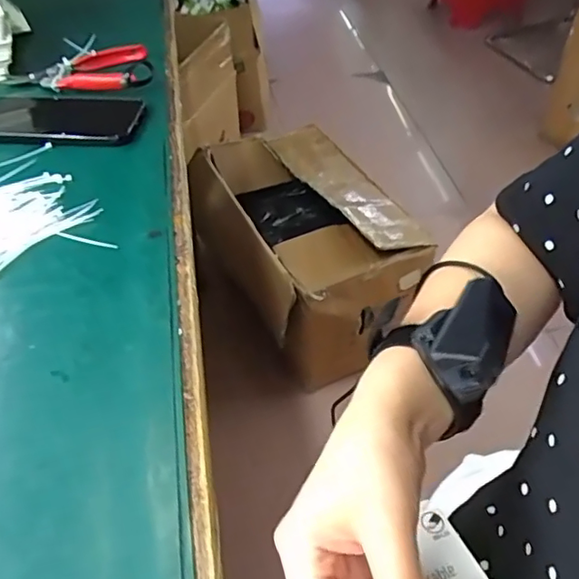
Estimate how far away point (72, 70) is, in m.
0.60
